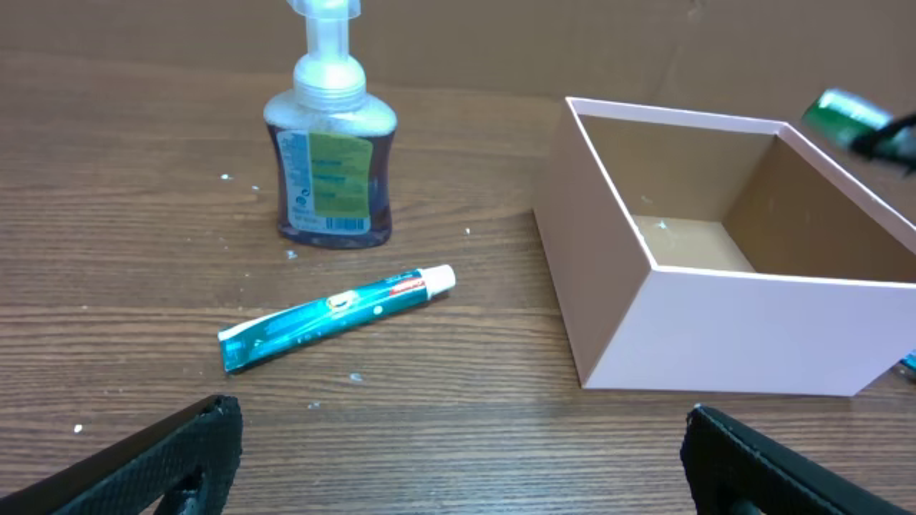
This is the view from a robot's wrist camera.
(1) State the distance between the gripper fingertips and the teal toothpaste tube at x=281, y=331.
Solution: about 7.9 in
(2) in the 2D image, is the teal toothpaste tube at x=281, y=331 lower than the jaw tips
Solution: no
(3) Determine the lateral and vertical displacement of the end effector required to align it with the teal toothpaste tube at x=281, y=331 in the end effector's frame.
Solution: left: 4.0 in; down: 3.3 in
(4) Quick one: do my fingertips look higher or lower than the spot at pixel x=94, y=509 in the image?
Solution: higher
